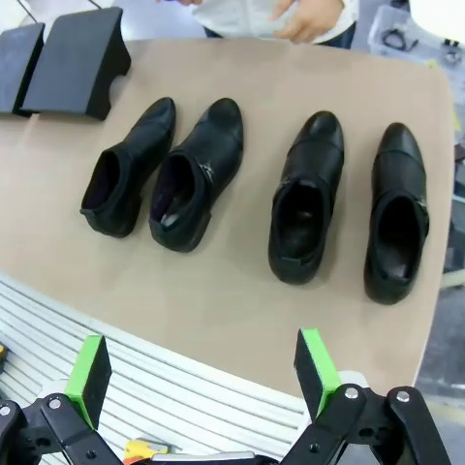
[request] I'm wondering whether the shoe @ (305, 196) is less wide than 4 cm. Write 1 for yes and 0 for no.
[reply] 0
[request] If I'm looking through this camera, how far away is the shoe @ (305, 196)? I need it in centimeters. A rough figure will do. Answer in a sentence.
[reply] I'd estimate 44 cm.
